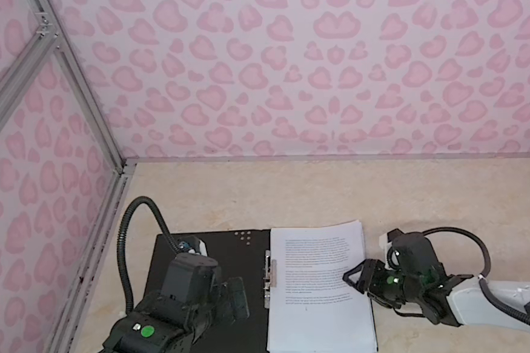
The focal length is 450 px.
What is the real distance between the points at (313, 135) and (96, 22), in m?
0.566
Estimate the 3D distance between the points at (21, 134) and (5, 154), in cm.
5.9
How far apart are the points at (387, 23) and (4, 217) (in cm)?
85.5
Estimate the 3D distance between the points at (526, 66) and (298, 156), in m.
0.604
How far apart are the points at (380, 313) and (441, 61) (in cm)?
58.8
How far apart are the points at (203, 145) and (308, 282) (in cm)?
50.4
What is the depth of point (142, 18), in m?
0.968
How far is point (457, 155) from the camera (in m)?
1.260
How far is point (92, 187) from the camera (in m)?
1.159
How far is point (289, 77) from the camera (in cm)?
108.1
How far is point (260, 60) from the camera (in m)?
1.048
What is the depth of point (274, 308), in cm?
94.4
